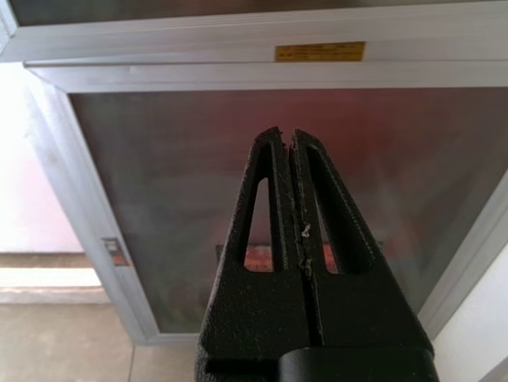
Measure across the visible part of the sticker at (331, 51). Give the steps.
Actual size ≈ 8.9 cm
Opposite edges: (275, 52), (363, 51)
Size in pixels = √((363 − 275)² + (52 − 51)²) = 88 px
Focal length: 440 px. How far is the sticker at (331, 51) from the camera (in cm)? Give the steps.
Depth = focal length × actual size / size in pixels = 440 × 8.9 / 88 = 44.5 cm
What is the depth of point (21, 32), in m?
0.438
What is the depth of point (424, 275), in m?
0.772
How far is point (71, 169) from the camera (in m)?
0.579
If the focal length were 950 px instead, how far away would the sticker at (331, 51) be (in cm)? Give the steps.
Depth = focal length × actual size / size in pixels = 950 × 8.9 / 88 = 96.1 cm
